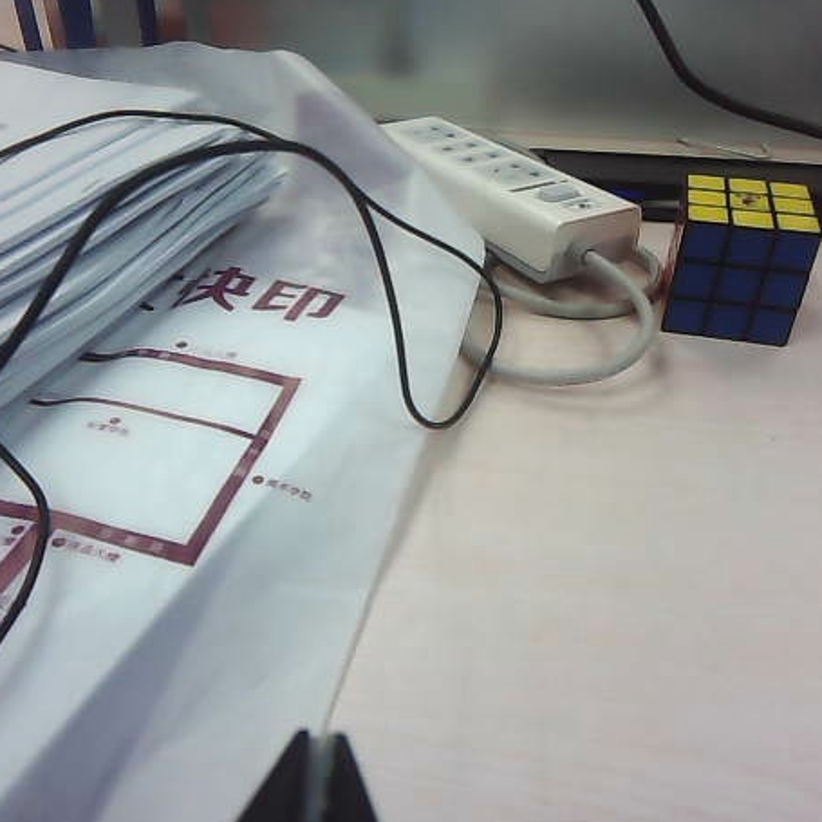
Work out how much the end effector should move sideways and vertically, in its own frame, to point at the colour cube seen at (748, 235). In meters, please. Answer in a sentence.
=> In the end effector's frame, pointing the fingers straight at the colour cube seen at (748, 235) calls for a shift of 0.160 meters to the right and 0.026 meters down.
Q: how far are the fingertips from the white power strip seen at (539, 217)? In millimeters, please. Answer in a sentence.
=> Measured at the fingertips, my distance to the white power strip seen at (539, 217) is 347 millimeters.
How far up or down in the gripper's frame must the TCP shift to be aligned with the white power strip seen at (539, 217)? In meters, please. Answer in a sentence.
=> The up/down offset of the white power strip seen at (539, 217) from the tool axis, in the end effector's frame, is 0.030 meters down.
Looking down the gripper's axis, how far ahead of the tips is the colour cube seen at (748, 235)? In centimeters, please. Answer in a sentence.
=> In the gripper's forward direction, the gap from the tips to the colour cube seen at (748, 235) measures 29.3 centimeters.
